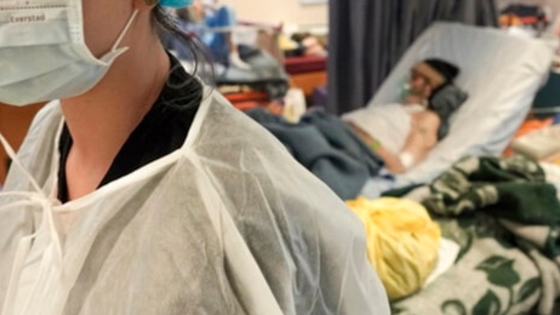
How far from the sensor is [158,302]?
64cm

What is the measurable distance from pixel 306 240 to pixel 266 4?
5439 mm

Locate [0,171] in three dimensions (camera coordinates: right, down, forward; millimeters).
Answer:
(-1067, 56, 2285)

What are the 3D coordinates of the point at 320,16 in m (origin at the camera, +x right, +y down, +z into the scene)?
(0.40, -1.45, 6.39)

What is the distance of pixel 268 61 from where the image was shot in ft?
12.9

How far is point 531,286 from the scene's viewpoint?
1747 millimetres

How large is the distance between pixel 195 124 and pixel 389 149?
2105mm

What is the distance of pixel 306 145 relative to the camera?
2236 mm

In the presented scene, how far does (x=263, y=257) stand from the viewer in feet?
2.29

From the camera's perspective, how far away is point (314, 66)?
15.8 feet

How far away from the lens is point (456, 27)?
3046mm

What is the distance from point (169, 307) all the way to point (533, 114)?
280cm

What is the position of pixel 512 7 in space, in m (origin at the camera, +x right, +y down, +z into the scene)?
(2.29, -1.51, 6.49)

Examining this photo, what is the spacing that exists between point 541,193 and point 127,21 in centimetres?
153

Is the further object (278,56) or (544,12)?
(544,12)

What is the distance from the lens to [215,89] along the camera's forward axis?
0.85 m

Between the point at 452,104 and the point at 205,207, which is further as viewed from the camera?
the point at 452,104

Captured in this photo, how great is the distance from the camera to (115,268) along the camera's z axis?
687 millimetres

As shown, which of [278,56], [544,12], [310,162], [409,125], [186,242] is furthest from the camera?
[544,12]

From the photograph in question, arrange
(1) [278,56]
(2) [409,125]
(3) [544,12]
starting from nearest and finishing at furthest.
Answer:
(2) [409,125] < (1) [278,56] < (3) [544,12]

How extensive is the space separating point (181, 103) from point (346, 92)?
2.89 metres

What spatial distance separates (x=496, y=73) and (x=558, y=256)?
1196 mm

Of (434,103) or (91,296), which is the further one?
(434,103)
